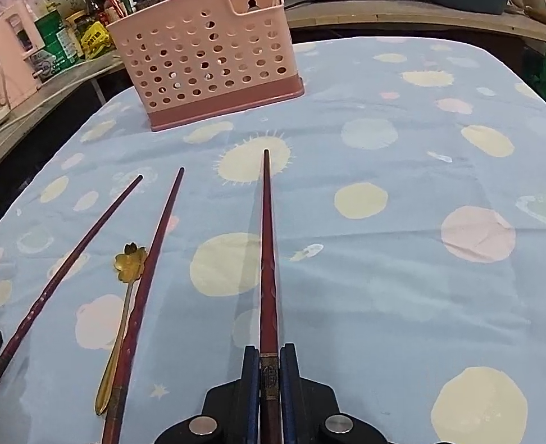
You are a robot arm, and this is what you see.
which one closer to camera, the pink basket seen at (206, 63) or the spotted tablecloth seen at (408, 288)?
spotted tablecloth
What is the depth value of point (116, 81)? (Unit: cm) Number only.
77.0
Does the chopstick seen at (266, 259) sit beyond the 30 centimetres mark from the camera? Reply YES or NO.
NO
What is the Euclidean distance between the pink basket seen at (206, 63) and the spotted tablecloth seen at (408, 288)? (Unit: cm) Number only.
30.4
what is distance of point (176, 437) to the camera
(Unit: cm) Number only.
6.4
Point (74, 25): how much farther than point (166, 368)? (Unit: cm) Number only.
71.5
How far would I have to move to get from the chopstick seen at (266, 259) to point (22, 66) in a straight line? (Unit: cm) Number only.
82.9
